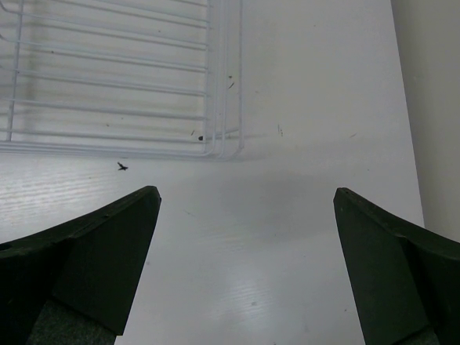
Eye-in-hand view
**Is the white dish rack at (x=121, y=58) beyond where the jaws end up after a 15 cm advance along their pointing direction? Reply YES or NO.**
YES

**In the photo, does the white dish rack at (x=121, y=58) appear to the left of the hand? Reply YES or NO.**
YES

